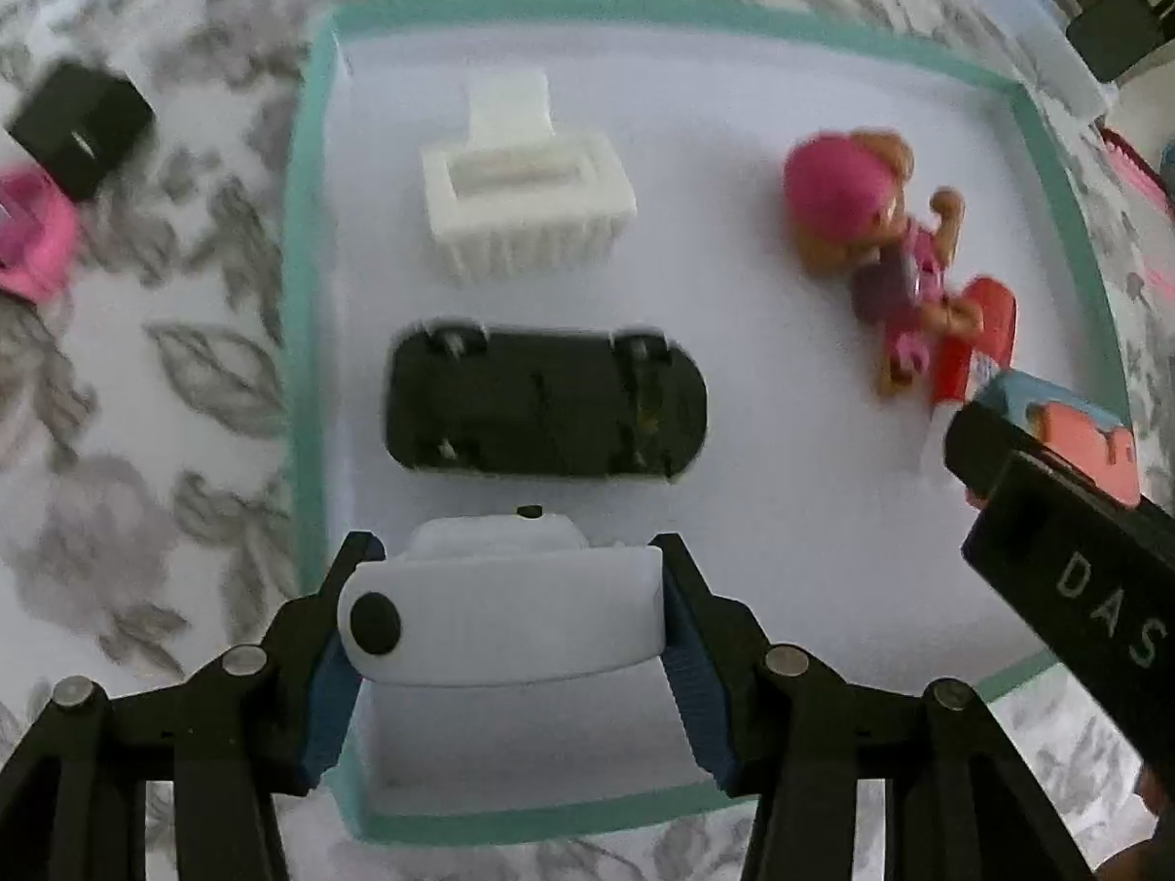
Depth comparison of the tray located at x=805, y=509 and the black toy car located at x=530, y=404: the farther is the tray.
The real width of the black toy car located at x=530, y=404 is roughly 3 centimeters.
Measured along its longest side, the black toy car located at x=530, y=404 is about 7 centimeters.
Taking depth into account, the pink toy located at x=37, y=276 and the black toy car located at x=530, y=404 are 17 centimeters apart.
